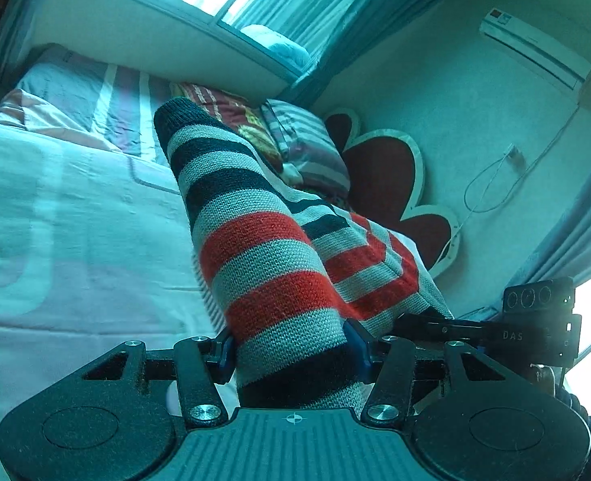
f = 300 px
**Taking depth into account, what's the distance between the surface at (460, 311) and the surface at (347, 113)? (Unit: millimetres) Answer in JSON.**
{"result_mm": 1588}

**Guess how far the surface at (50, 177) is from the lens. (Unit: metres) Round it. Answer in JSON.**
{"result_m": 0.27}

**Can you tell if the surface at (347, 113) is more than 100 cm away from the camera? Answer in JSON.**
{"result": true}

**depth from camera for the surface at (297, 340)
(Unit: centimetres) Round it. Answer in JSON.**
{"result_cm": 12}

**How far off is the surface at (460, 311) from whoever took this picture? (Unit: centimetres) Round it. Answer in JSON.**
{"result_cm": 150}

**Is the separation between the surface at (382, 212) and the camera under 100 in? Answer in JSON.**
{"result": true}

